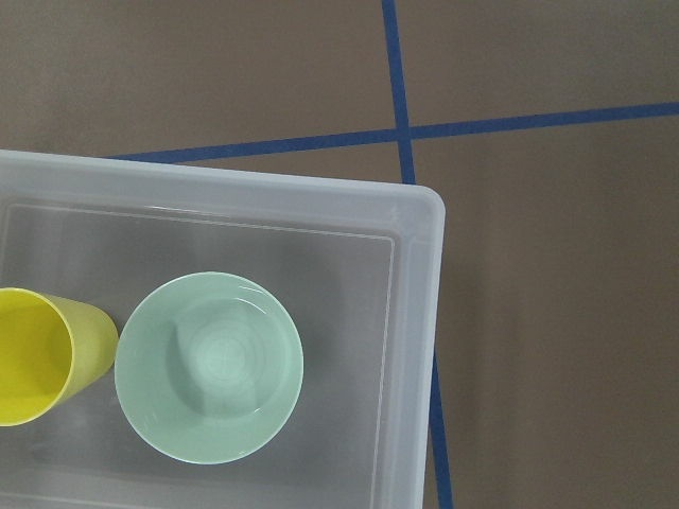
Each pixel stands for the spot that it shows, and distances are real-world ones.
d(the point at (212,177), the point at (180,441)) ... 0.175 m
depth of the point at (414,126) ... 0.375 m
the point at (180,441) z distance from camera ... 0.322 m
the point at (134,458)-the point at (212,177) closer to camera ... the point at (212,177)
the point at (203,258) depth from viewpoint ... 0.367 m
